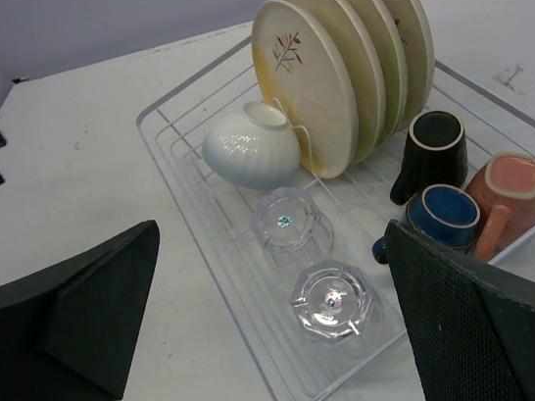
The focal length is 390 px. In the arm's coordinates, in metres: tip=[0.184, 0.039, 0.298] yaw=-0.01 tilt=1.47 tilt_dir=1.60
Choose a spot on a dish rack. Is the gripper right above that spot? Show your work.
Dish rack: pixel (216, 209)
Where the gripper would land: (355, 320)
Gap right in the picture ≈ -0.188 m
Gap up in the picture ≈ 0.181 m
Picture right, in the arm's axes = (cos(yaw), sin(yaw)) = (cos(-0.01), sin(-0.01)) = (1.000, -0.010)
Picture up, in the arm's axes = (-sin(yaw), cos(yaw)) = (0.010, 1.000)
Move = gap right × picture right + gap up × picture up = -0.188 × (1.000, -0.010) + 0.181 × (0.010, 1.000) = (-0.186, 0.183) m
New position = tip + move = (0.184, 0.039) + (-0.186, 0.183) = (-0.002, 0.222) m
Distance to move = √((-0.186)² + 0.183²) = 0.261 m
Lined up (within 0.02 m)? 0.261 ≥ 0.02, so no
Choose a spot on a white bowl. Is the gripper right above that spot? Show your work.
White bowl: pixel (250, 148)
Where the gripper would land: (355, 320)
Gap right in the picture ≈ -0.091 m
Gap up in the picture ≈ 0.185 m
Picture right, in the arm's axes = (cos(yaw), sin(yaw)) = (cos(-0.01), sin(-0.01)) = (1.000, -0.010)
Picture up, in the arm's axes = (-sin(yaw), cos(yaw)) = (0.010, 1.000)
Move = gap right × picture right + gap up × picture up = -0.091 × (1.000, -0.010) + 0.185 × (0.010, 1.000) = (-0.089, 0.186) m
New position = tip + move = (0.184, 0.039) + (-0.089, 0.186) = (0.095, 0.225) m
Distance to move = √((-0.089)² + 0.186²) = 0.206 m
Lined up (within 0.02 m)? 0.206 ≥ 0.02, so no
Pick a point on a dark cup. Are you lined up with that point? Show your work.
Dark cup: pixel (435, 150)
Where the gripper would land: (355, 320)
Gap right in the picture ≈ 0.091 m
Gap up in the picture ≈ 0.148 m
Picture right, in the arm's axes = (cos(yaw), sin(yaw)) = (cos(-0.01), sin(-0.01)) = (1.000, -0.010)
Picture up, in the arm's axes = (-sin(yaw), cos(yaw)) = (0.010, 1.000)
Move = gap right × picture right + gap up × picture up = 0.091 × (1.000, -0.010) + 0.148 × (0.010, 1.000) = (0.092, 0.147) m
New position = tip + move = (0.184, 0.039) + (0.092, 0.147) = (0.276, 0.186) m
Distance to move = √(0.092² + 0.147²) = 0.173 m
Lined up (within 0.02 m)? 0.173 ≥ 0.02, so no
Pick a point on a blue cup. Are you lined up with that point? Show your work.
Blue cup: pixel (444, 212)
Where the gripper would land: (355, 320)
Gap right in the picture ≈ 0.084 m
Gap up in the picture ≈ 0.086 m
Picture right, in the arm's axes = (cos(yaw), sin(yaw)) = (cos(-0.01), sin(-0.01)) = (1.000, -0.010)
Picture up, in the arm's axes = (-sin(yaw), cos(yaw)) = (0.010, 1.000)
Move = gap right × picture right + gap up × picture up = 0.084 × (1.000, -0.010) + 0.086 × (0.010, 1.000) = (0.085, 0.085) m
New position = tip + move = (0.184, 0.039) + (0.085, 0.085) = (0.269, 0.124) m
Distance to move = √(0.085² + 0.085²) = 0.120 m
Lined up (within 0.02 m)? 0.120 ≥ 0.02, so no
